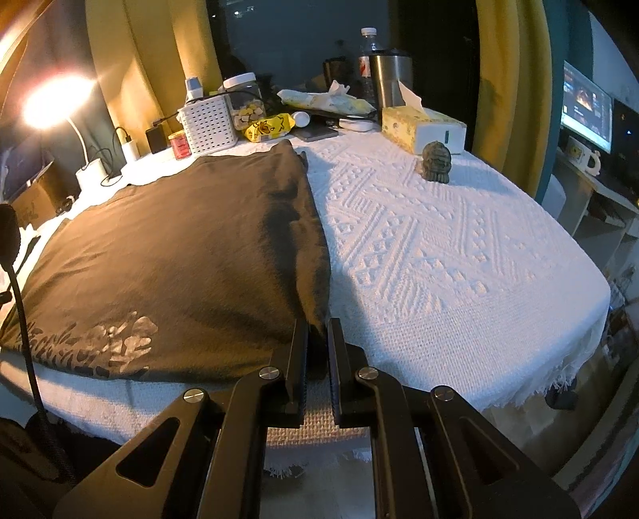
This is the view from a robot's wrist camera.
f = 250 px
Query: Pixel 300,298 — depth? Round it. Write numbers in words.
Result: six inches
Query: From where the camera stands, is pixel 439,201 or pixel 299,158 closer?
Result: pixel 439,201
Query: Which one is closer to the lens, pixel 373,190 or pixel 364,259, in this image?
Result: pixel 364,259
